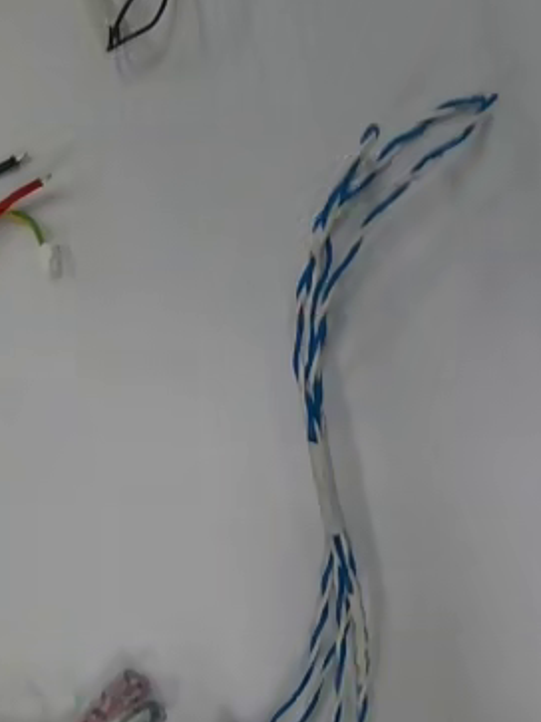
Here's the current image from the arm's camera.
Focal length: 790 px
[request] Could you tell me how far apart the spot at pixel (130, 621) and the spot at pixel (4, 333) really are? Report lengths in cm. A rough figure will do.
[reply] 7 cm
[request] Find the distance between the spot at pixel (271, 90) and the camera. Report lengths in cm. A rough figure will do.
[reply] 15 cm
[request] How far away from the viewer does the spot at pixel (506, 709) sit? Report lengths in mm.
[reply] 163 mm
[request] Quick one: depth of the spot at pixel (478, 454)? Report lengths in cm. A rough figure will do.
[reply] 15 cm
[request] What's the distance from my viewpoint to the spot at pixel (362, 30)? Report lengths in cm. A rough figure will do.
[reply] 14 cm
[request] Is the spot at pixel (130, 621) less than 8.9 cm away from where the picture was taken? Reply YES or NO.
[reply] NO
